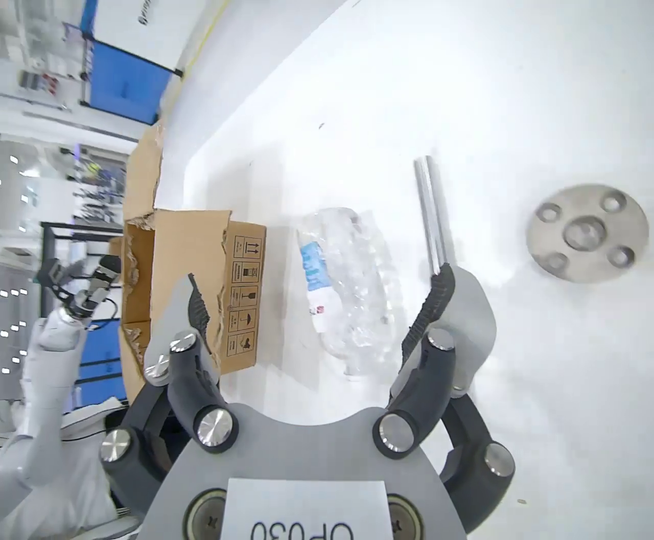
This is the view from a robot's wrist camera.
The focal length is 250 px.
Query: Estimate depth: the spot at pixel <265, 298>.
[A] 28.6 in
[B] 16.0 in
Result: B
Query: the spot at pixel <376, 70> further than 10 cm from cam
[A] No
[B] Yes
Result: B
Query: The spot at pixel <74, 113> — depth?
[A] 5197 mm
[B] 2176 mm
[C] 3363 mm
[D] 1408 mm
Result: C
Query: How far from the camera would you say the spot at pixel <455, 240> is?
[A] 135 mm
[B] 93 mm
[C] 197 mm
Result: C
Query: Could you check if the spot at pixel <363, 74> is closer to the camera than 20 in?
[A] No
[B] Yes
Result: B
